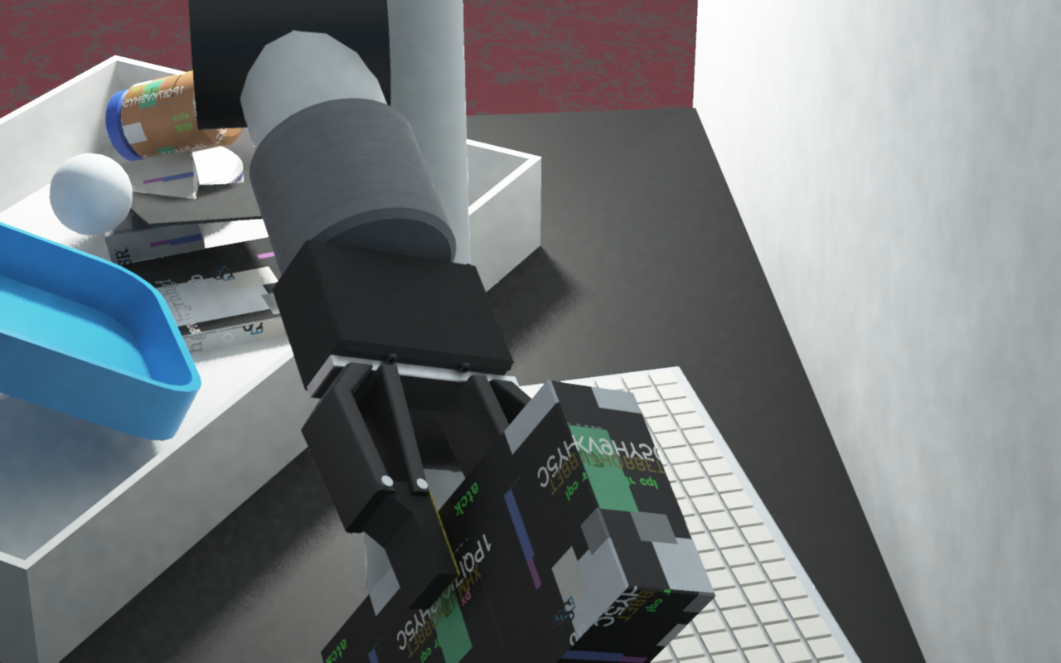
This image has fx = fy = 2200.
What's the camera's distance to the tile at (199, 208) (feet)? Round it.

5 ft.

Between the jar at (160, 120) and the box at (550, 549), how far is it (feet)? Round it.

3 ft.

